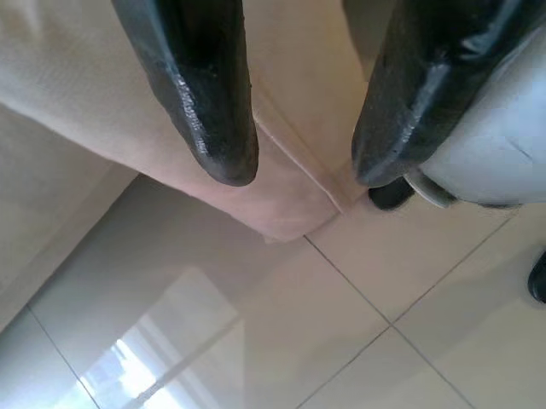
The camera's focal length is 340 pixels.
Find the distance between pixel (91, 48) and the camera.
Depth: 21.1 cm.
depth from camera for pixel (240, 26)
I'd estimate 6.1 cm.
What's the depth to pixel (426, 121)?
Maybe 6.3 cm.
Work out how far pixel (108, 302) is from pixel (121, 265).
My estimate is 9.9 cm.
